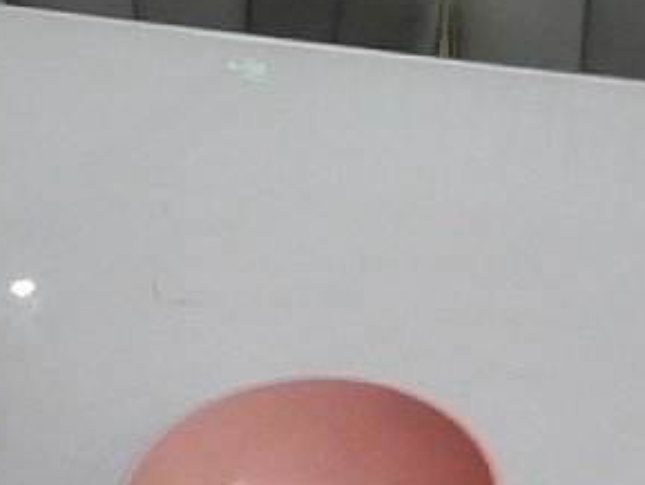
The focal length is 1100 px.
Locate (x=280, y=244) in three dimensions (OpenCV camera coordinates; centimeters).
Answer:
(-2.5, 0.1, 64.8)

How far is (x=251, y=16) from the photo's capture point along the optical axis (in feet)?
4.144

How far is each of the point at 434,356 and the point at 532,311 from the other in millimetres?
67

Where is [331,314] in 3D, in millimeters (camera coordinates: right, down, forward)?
(5, 38, 583)

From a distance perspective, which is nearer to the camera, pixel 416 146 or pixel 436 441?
pixel 436 441

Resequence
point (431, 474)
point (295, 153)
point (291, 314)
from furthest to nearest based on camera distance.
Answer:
point (295, 153) → point (291, 314) → point (431, 474)

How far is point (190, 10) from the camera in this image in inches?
49.55

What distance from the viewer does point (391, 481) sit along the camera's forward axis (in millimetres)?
423

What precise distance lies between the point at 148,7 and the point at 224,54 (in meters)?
0.366

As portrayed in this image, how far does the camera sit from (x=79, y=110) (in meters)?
0.829

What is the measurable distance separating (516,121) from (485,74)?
0.094 meters

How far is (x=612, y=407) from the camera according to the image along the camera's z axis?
506mm

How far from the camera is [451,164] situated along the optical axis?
737mm

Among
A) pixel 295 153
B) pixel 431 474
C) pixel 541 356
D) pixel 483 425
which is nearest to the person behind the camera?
pixel 431 474

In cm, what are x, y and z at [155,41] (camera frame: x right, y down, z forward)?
(-14.0, -16.8, 95.4)

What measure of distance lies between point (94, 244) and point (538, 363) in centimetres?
27.2

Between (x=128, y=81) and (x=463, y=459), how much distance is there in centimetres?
55.3

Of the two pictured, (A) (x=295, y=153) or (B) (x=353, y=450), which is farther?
(A) (x=295, y=153)

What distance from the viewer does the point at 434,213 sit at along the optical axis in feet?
2.227

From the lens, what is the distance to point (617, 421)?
0.498 metres

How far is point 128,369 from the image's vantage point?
1.786ft

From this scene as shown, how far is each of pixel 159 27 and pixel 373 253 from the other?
16.90 inches

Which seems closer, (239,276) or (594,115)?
(239,276)
